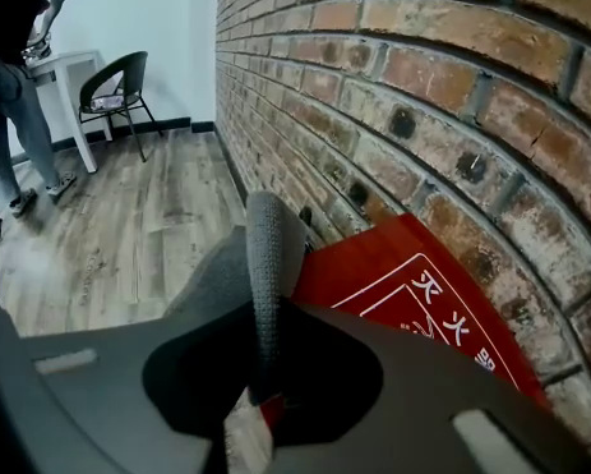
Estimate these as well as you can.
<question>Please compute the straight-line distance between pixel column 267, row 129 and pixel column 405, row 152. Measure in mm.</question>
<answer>Roughly 427 millimeters.</answer>
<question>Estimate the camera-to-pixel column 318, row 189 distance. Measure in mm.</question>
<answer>Roughly 366 millimeters.</answer>
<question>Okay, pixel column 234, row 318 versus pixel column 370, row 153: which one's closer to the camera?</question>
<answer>Pixel column 234, row 318.</answer>
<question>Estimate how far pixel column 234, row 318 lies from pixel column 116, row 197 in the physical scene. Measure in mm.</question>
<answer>Roughly 1156 millimeters.</answer>
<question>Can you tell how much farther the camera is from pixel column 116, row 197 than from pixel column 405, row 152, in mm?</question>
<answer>Roughly 555 millimeters.</answer>
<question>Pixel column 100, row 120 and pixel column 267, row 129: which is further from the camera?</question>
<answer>Pixel column 100, row 120.</answer>
